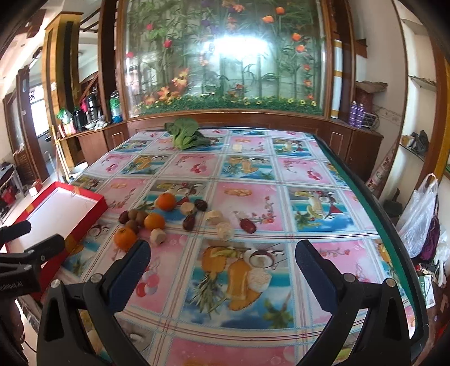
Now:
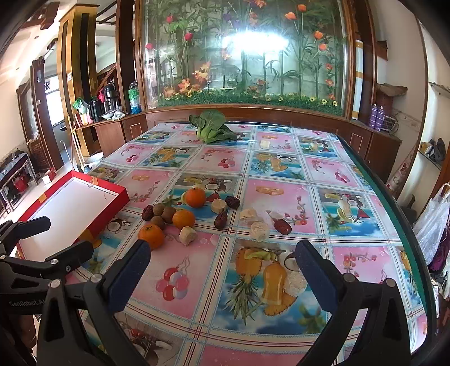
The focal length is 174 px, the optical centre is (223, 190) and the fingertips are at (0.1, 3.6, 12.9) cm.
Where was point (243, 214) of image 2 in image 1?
[209, 215]
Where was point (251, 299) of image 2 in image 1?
[216, 295]
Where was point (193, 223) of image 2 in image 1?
[164, 225]
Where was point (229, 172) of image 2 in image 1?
[201, 176]
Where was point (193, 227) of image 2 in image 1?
[163, 229]
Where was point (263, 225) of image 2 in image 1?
[227, 225]
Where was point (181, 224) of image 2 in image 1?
[151, 226]
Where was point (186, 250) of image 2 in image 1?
[157, 251]
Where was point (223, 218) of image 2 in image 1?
[191, 220]
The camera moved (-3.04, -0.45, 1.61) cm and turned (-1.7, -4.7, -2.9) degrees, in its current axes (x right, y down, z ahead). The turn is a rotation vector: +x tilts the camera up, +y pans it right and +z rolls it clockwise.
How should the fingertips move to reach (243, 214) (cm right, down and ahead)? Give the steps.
Same point in image 1: (209, 215)
Lens distortion: small
Without the rotation = (209, 215) rotated by (1.7, 4.7, 2.9) degrees = (222, 209)
Shift in x = 222 - 243 = -21 px
Pixels from centre = 222 - 223 = -1 px
Depth = (focal length * move right - pixels from centre * move ahead) / shift = (174 * (-3.04) - (-1) * 1.61) / (-21) = (-528.96 - (-1.61)) / (-21) = -527.35 / (-21) = 25.1 cm
Right of the camera ≈ 3.1 cm
Down from the camera ≈ 3.6 cm
Offset = (right, down, depth) - fingertips = (3.1, 3.6, 25.1) - (0.1, 3.6, 12.9) = (3.0, 0.0, 12.2) cm
Between the fingers? no
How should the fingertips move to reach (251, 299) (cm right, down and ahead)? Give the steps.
Same point in image 1: (216, 295)
Lens distortion: too large to triangulate
Depth ≈ 16.0 cm
Right of the camera ≈ 3.1 cm
Down from the camera ≈ 11.9 cm
Offset = (right, down, depth) - fingertips = (3.1, 11.9, 16.0) - (0.1, 3.6, 12.9) = (3.0, 8.3, 3.1) cm
Between the fingers? no
